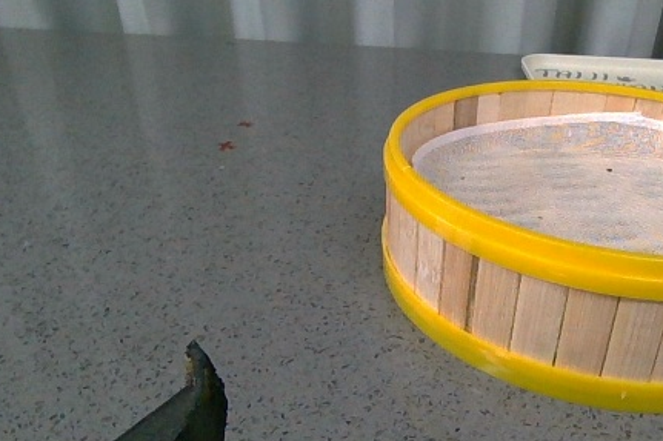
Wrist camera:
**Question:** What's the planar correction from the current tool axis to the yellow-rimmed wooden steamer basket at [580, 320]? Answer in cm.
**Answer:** You'd move 4.8 centimeters to the right and 5.5 centimeters down.

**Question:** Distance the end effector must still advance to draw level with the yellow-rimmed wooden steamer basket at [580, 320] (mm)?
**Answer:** About 101 millimeters, forward only.

